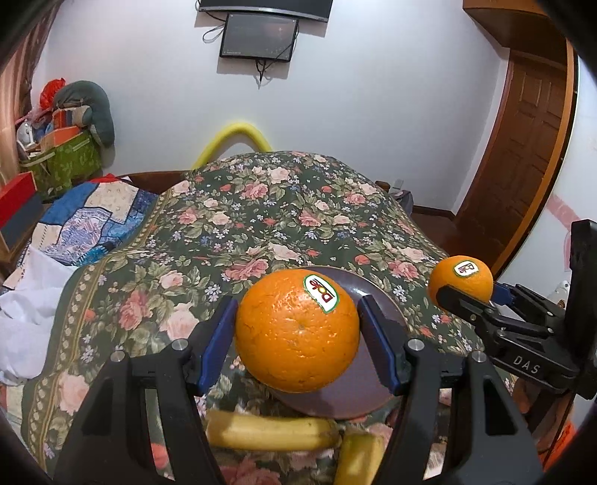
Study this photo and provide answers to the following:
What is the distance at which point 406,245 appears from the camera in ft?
1.457

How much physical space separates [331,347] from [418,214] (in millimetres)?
2213

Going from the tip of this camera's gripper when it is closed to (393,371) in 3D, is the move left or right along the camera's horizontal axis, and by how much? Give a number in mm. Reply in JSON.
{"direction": "right", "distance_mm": 32}

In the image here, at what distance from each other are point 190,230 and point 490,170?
7.559 ft

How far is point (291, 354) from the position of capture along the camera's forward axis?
87mm

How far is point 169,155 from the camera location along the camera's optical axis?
123.0cm

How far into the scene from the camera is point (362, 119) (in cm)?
133.9

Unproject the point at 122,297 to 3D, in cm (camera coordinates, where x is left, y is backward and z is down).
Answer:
(22.5, -22.2, 7.3)

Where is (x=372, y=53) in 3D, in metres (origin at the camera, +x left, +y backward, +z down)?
(-0.462, -1.032, -1.179)

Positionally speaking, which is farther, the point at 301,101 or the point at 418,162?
the point at 418,162

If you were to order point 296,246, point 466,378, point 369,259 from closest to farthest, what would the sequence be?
1. point 466,378
2. point 369,259
3. point 296,246

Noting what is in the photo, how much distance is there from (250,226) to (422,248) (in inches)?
14.27

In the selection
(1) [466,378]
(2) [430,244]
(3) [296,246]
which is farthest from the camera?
(2) [430,244]

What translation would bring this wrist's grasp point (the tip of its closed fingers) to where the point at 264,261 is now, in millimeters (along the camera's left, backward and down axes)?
(49, -196, -4)

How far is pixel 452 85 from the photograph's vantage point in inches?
46.51

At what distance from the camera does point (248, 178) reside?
548 millimetres

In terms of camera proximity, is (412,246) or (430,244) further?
(430,244)

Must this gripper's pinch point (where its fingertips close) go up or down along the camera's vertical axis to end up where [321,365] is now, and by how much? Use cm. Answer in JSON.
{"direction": "down", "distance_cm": 1.9}

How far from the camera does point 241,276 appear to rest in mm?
296

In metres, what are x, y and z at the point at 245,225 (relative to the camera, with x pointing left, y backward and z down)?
(0.103, -0.433, -0.029)

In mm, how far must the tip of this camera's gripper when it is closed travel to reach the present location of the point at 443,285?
115

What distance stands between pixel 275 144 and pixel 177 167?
66.4cm

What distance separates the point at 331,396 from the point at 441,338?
177mm

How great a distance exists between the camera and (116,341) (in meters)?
0.178

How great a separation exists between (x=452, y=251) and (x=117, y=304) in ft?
6.915

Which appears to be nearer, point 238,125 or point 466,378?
point 466,378

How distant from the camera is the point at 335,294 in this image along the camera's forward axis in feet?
0.348
